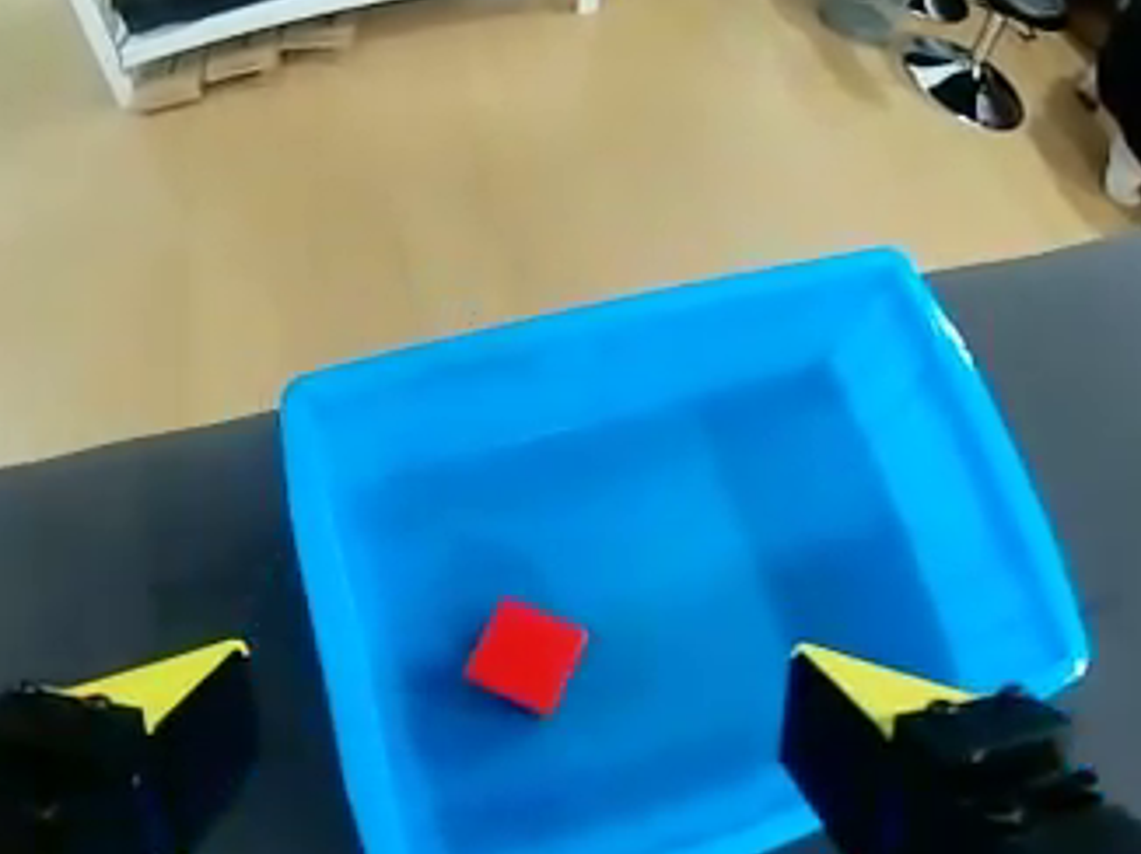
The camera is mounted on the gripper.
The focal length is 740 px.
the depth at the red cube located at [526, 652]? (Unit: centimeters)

21.7

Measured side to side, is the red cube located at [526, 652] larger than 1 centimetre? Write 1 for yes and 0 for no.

1

